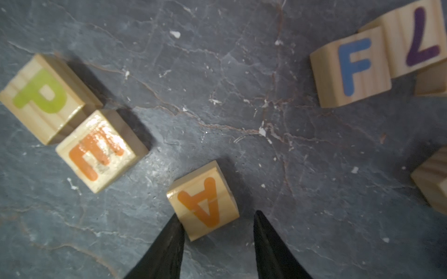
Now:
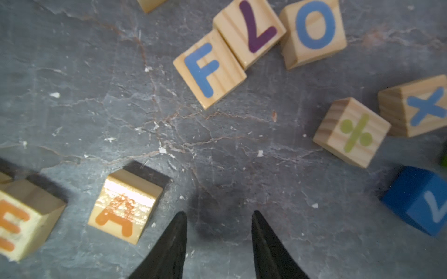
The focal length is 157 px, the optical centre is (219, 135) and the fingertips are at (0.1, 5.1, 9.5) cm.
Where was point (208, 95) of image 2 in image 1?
[348, 93]
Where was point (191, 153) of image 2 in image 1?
[289, 145]
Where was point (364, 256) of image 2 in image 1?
out of view
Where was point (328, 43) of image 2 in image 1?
out of view
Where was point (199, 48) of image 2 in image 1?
[357, 41]
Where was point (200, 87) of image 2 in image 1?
[342, 82]
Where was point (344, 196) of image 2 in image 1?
[417, 240]
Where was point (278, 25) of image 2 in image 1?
[443, 47]
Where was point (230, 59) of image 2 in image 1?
[383, 64]
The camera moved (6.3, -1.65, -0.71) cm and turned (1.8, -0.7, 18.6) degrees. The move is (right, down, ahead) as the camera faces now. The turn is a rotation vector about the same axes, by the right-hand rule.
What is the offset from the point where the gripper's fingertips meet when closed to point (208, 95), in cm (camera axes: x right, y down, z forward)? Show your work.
Match in image 1: (348, 93)
Lens distortion: small
Corrected for the turn = (348, 93) rotated by (-1.8, 0.7, -18.6) degrees = (330, 59)
Disparity in x = 330 − 208 = 122 px
Pixels from centre = 330 − 219 = 111 px
Depth = (focal length × move right − pixels from centre × move ahead) ÷ disparity = (157 × 6.3 − 111 × (-0.71)) ÷ 122 = (989.1 − (-78.81)) ÷ 122 = 1067.91 ÷ 122 = 8.8 cm
Right of the camera = (x − centre x) × depth ÷ focal length = (208 − 219) × 8.8 ÷ 157 = -0.6 cm
Down from the camera = (y − centre y) × depth ÷ focal length = (95 − 135) × 8.8 ÷ 157 = -2.2 cm
From the fingertips = (right, down, depth) − fingertips = (-0.6, -2.2, 8.8) − (0.1, 5.1, 9.5) = (-0.7, -7.3, -0.7) cm
Between the fingers? no
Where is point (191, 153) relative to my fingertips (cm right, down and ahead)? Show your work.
Match in image 1: (289, 145)
Lens distortion: small
Corrected for the turn = (289, 145) rotated by (-1.8, 0.7, -18.6) degrees = (292, 127)
Disparity in x = 292 − 191 = 101 px
Pixels from centre = 292 − 219 = 73 px
Depth = (focal length × move right − pixels from centre × move ahead) ÷ disparity = (157 × 6.3 − 73 × (-0.71)) ÷ 101 = (989.1 − (-51.83)) ÷ 101 = 1040.93 ÷ 101 = 10.3 cm
Right of the camera = (x − centre x) × depth ÷ focal length = (191 − 219) × 10.3 ÷ 157 = -1.8 cm
Down from the camera = (y − centre y) × depth ÷ focal length = (153 − 135) × 10.3 ÷ 157 = 1.2 cm
From the fingertips = (right, down, depth) − fingertips = (-1.8, 1.2, 10.3) − (0.1, 5.1, 9.5) = (-1.9, -3.9, 0.8) cm
Between the fingers? no
